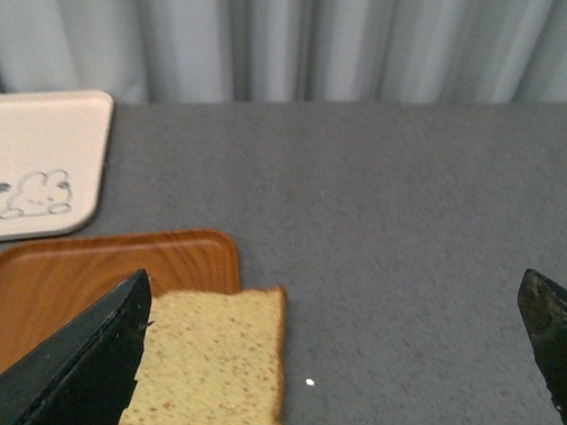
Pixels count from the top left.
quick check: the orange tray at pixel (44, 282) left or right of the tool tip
left
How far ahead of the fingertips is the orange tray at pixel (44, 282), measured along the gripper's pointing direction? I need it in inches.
8.5
